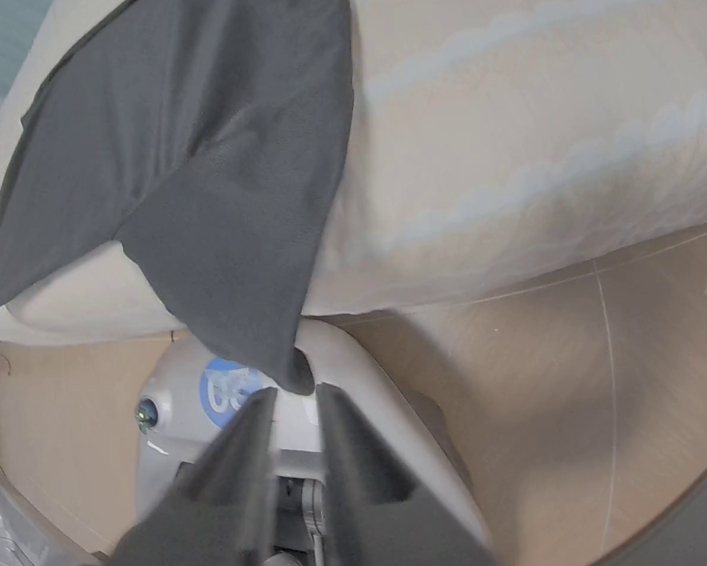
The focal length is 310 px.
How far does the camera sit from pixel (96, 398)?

78.0 centimeters

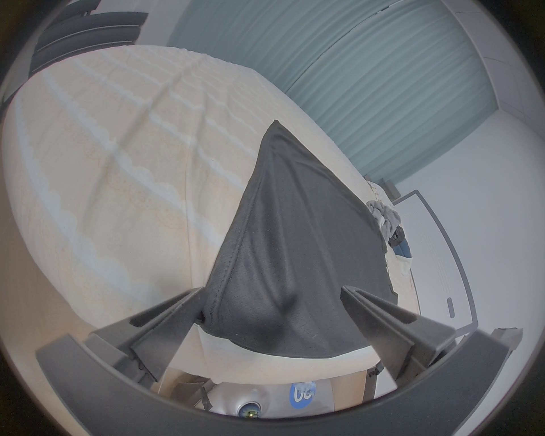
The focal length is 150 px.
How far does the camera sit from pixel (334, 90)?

107.8 centimeters

